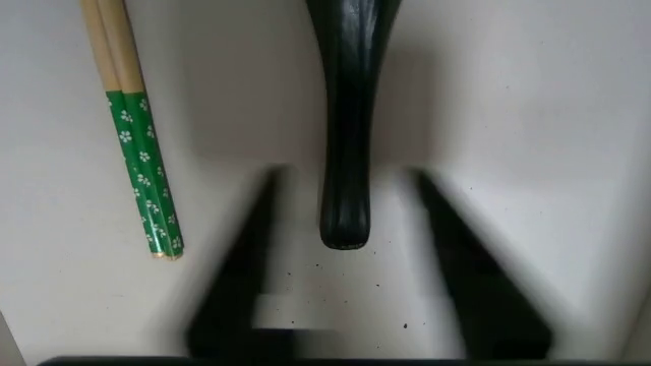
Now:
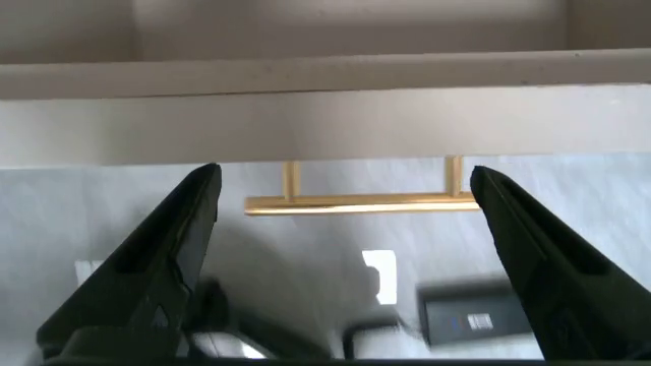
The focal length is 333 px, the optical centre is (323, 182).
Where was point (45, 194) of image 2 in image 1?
out of view
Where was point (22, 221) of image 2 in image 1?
out of view
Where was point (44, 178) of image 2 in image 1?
out of view
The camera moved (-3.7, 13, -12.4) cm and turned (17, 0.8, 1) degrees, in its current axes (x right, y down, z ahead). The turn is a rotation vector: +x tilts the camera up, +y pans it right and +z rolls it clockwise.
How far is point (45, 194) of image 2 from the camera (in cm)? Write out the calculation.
In image 1: out of view, so can't triangulate
Depth by eye ≈ 67.1 cm
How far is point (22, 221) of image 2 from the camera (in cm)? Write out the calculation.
In image 1: out of view, so can't triangulate
Depth by eye ≈ 67.1 cm
